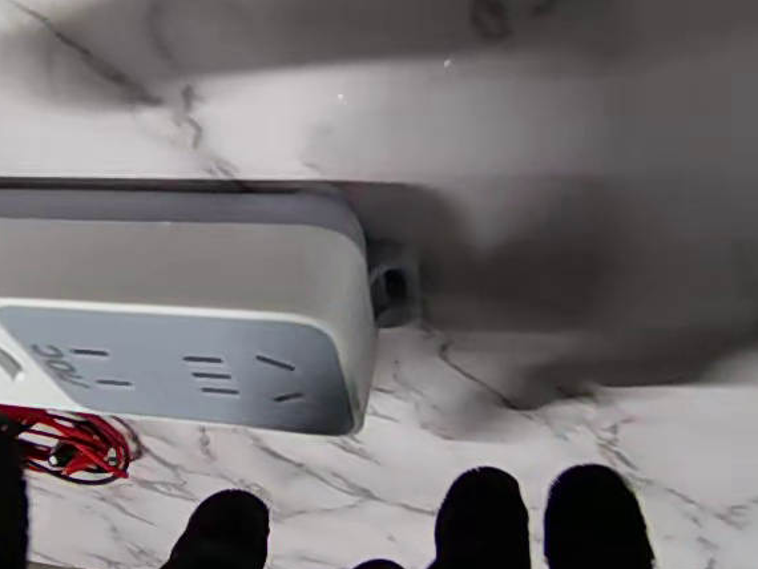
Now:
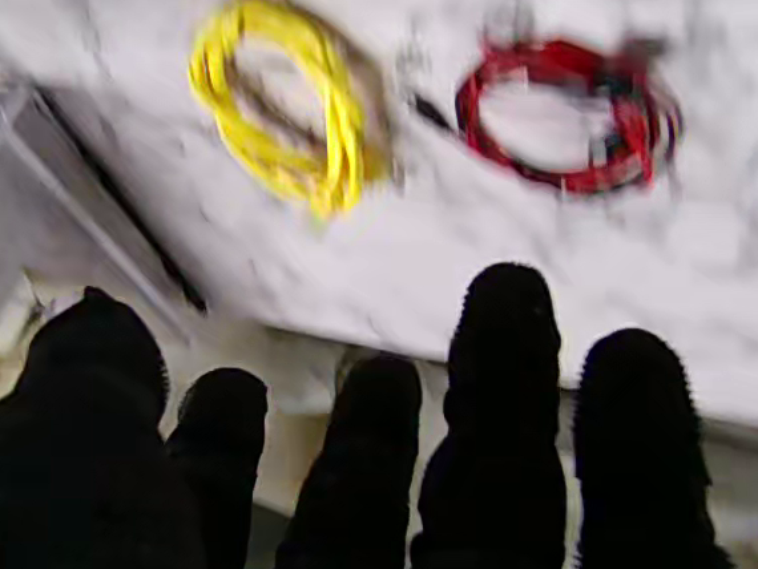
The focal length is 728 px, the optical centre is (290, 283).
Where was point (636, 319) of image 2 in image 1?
hidden
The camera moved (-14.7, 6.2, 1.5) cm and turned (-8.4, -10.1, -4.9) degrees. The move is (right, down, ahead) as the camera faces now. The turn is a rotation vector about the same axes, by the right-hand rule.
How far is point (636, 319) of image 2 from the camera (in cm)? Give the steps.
Match in image 1: hidden, so can't triangulate
Depth: about 37.0 cm
